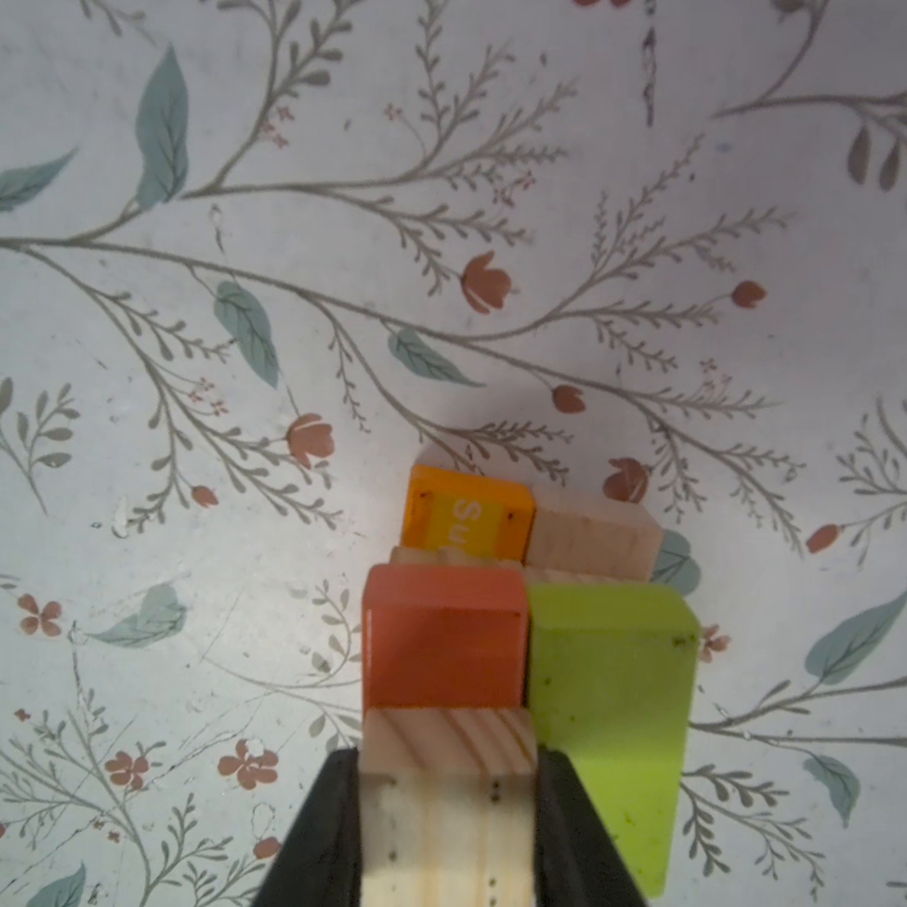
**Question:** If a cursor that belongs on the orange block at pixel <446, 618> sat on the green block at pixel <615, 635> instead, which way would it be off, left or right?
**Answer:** right

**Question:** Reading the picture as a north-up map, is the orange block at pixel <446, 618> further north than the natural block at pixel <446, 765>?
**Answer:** yes

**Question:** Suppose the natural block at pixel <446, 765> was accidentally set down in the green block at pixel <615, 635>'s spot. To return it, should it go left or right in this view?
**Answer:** left

